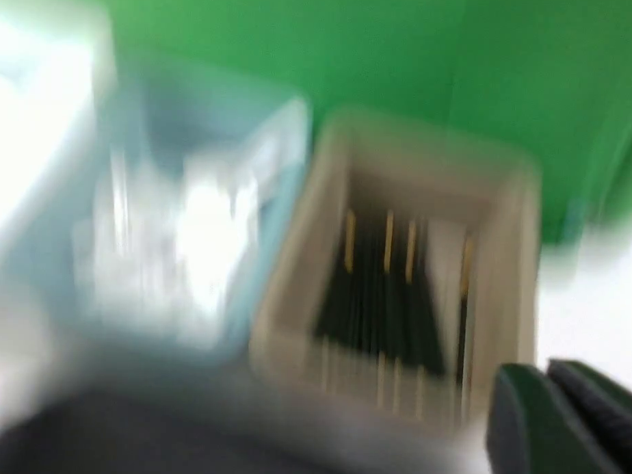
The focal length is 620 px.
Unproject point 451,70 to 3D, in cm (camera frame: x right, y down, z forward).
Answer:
(13.5, -16.7, 62.7)

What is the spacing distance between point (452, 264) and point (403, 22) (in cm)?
27.9

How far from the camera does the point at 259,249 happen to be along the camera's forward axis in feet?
1.95

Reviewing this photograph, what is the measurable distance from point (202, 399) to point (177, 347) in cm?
5.9

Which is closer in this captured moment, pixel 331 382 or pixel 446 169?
pixel 331 382

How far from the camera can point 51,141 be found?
0.70 meters

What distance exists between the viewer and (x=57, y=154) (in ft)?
2.13

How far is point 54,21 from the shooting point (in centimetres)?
69.8

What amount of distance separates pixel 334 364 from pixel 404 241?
206 mm

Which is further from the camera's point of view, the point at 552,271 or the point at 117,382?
the point at 552,271

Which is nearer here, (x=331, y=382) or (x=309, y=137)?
(x=331, y=382)

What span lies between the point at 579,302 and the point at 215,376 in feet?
1.45

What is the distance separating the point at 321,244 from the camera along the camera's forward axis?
658 mm

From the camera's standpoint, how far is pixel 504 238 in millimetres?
662

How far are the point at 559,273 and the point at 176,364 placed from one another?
19.02 inches

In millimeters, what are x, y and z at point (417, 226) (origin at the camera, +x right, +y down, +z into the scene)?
(120, -12, 731)

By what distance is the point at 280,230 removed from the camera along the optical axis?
60.6 cm

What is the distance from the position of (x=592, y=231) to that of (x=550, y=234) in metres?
0.07

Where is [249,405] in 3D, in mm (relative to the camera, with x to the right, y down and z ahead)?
(-61, 156, 573)

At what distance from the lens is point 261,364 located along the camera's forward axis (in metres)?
0.52

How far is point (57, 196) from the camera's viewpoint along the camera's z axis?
618 millimetres
